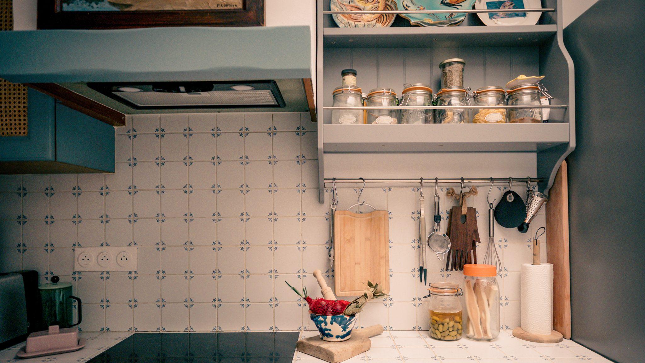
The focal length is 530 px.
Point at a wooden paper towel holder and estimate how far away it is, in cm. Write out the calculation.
Location: (531, 335)
Edges: (534, 239), (539, 342)
Apparent size = sqrt((539 - 534)**2 + (342 - 239)**2) = 103 px
Actual size ~ 32.1 cm
Distance = focal length * actual size / apparent size = 530 * 32.1 / 103 = 165.2 cm
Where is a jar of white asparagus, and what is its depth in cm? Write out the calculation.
Location: (481, 302)
Edges: (479, 264), (484, 340)
Apparent size = sqrt((484 - 479)**2 + (340 - 264)**2) = 76 px
Actual size ~ 23.7 cm
Distance = focal length * actual size / apparent size = 530 * 23.7 / 76 = 165.3 cm
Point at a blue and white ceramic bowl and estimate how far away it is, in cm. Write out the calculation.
Location: (334, 326)
Edges: (313, 323), (353, 328)
Apparent size = sqrt((353 - 313)**2 + (328 - 323)**2) = 40 px
Actual size ~ 11.8 cm
Distance = focal length * actual size / apparent size = 530 * 11.8 / 40 = 156.3 cm
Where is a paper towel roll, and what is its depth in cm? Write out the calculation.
Location: (536, 298)
Edges: (536, 265), (536, 333)
Apparent size = 333 - 265 = 68 px
Actual size ~ 21.9 cm
Distance = focal length * actual size / apparent size = 530 * 21.9 / 68 = 170.7 cm
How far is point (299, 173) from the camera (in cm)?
181.7
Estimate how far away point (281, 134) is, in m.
1.83
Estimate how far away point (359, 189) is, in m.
1.81
